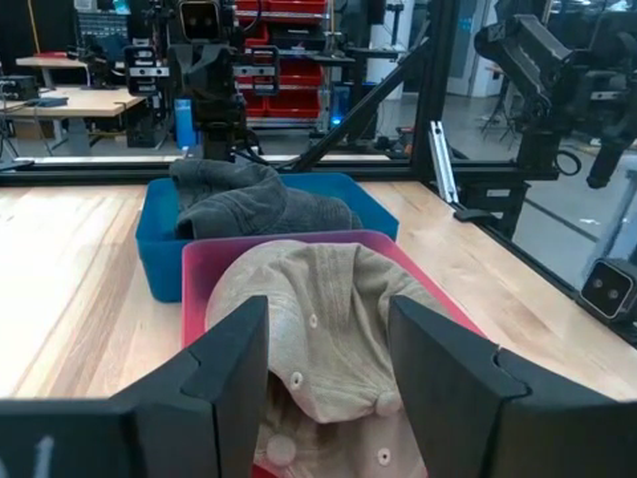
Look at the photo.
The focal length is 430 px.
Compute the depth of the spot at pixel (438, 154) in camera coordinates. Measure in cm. The camera is 75.4 cm from the spot at pixel (438, 154).
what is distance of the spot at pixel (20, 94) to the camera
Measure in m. 1.868 m from the camera.
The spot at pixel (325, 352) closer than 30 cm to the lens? Yep.
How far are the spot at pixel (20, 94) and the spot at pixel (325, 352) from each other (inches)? About 88.0 in apart.
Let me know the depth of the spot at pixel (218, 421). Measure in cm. It's roughly 5.9 cm from the lens.
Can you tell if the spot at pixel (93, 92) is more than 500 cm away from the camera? Nope.
